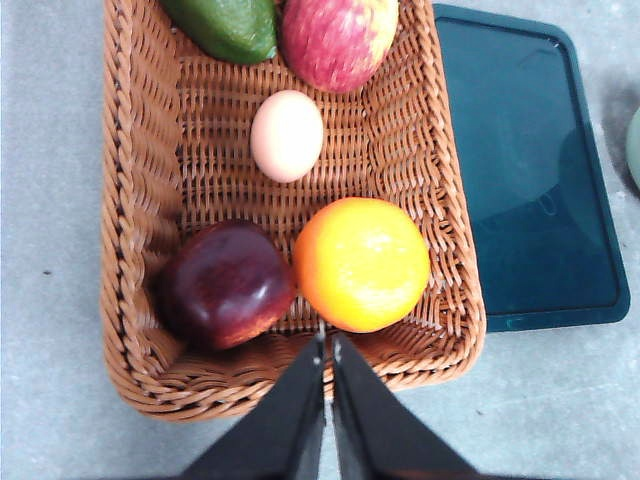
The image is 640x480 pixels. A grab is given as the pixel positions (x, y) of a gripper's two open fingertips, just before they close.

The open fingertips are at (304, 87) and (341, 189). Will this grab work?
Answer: No

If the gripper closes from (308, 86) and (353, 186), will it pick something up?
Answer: No

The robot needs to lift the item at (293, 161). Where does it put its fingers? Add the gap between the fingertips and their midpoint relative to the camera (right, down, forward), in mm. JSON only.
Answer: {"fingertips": [[230, 136], [328, 158]], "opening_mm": 65, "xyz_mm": [-34, -59, 294]}

